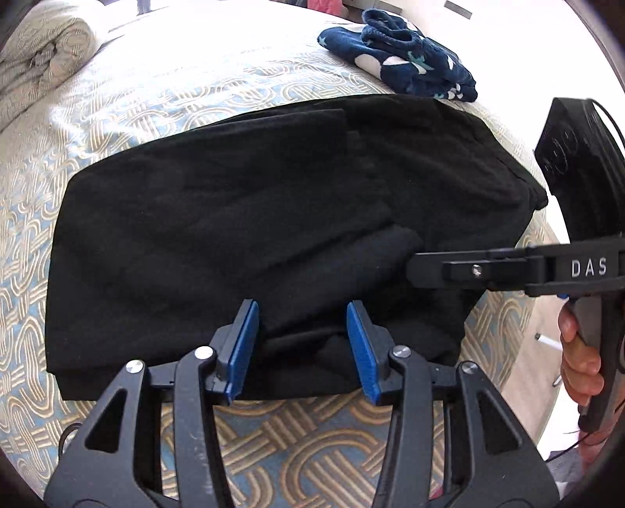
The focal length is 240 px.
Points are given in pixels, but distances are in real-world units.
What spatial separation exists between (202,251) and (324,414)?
0.114m

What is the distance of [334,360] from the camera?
0.111 metres

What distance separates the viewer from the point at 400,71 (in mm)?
265

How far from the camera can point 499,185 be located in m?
0.190

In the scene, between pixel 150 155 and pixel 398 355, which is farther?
pixel 150 155

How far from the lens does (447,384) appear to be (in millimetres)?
60

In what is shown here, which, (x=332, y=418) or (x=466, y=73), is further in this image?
(x=466, y=73)

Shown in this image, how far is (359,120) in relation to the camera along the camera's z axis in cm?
19.8

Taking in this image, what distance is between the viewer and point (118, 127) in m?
0.185

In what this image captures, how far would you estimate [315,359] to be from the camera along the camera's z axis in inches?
4.50

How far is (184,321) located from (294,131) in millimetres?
148

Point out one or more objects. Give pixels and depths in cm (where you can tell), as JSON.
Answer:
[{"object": "rolled beige quilt", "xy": [43, 51]}, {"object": "floor", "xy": [547, 332]}, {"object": "patterned bedspread", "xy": [156, 98], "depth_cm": 21.5}]

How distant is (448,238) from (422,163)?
0.243 feet

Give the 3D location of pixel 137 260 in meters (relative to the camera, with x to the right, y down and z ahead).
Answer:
(-0.096, 0.007, 0.117)

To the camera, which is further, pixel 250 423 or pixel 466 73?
pixel 466 73

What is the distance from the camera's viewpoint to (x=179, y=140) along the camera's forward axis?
0.150m

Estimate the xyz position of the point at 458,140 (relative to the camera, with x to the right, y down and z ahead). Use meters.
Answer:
(0.191, -0.132, 0.226)

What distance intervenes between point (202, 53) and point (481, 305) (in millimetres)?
521
